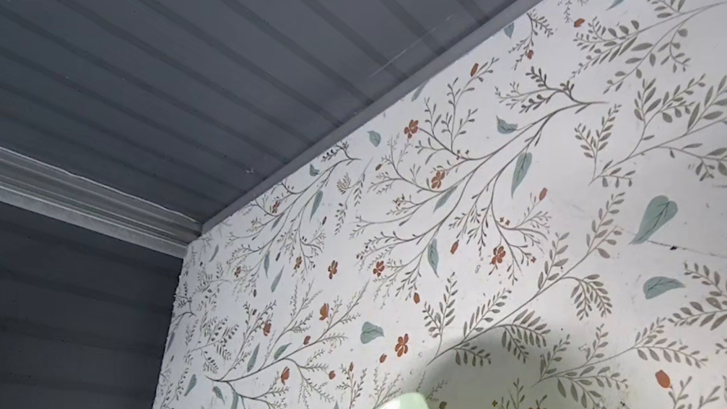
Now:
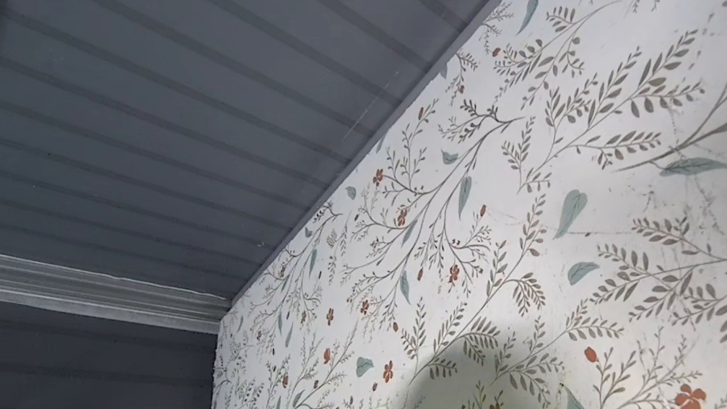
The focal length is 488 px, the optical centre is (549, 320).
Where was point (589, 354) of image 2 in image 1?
[661, 378]
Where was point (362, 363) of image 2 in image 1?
[369, 328]
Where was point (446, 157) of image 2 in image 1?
[502, 125]
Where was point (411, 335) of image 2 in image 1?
[436, 311]
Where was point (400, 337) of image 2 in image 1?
[421, 310]
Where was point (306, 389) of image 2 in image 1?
[293, 343]
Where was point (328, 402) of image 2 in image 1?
[320, 362]
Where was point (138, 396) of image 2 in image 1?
[83, 312]
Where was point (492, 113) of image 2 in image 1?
[565, 89]
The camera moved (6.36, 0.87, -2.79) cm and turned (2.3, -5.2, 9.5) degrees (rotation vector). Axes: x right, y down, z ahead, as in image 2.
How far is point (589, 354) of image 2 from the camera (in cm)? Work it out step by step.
Same point in image 1: (661, 378)
Lens distortion: small
Corrected for the turn = (661, 378) rotated by (-2.3, 5.2, -9.5) degrees = (719, 376)
Disparity in x = 719 − 589 = 130 px
Pixels from centre = 719 − 549 = 170 px
Depth = (focal length × move right − pixels from centre × move ahead) / disparity = (488 × 6.36 − 170 × (-2.79)) / 130 = (3103.68 − (-474.3)) / 130 = 3577.98 / 130 = 27.5 cm
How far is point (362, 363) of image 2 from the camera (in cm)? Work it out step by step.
Same point in image 1: (369, 328)
Lens distortion: small
Corrected for the turn = (369, 328) rotated by (-2.3, 5.2, -9.5) degrees = (422, 372)
Disparity in x = 422 − 362 = 60 px
Pixels from centre = 422 − 549 = -127 px
Depth = (focal length × move right − pixels from centre × move ahead) / disparity = (488 × 6.36 − (-127) × (-2.79)) / 60 = (3103.68 − 354.33) / 60 = 2749.35 / 60 = 45.8 cm
